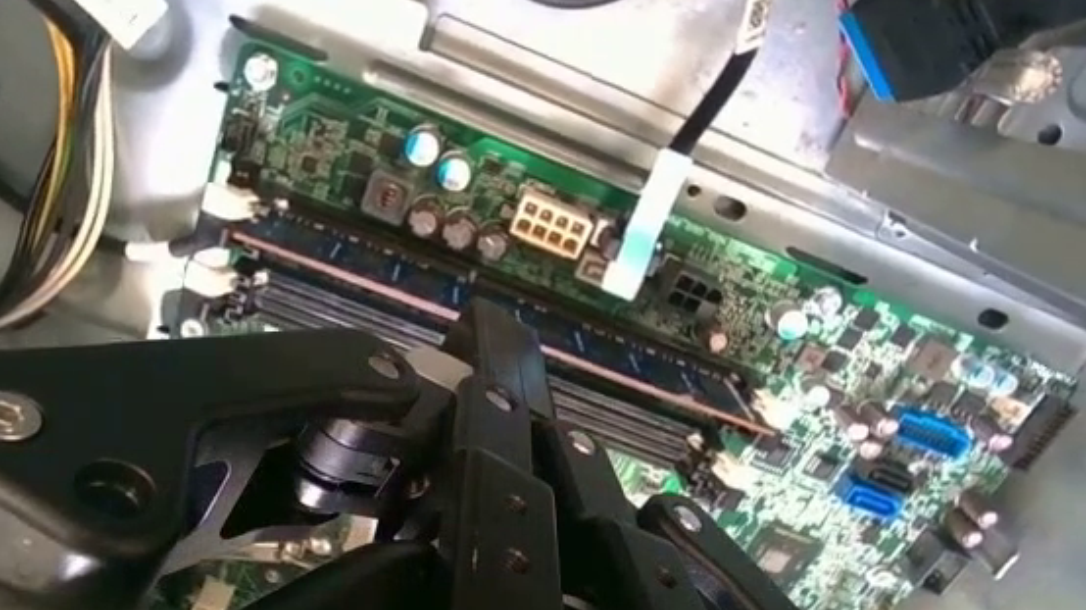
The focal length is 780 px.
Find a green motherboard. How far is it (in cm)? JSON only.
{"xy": [865, 424], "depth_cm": 21.6}
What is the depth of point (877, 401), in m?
0.22
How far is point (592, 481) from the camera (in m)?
0.11
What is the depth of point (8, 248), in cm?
21.9
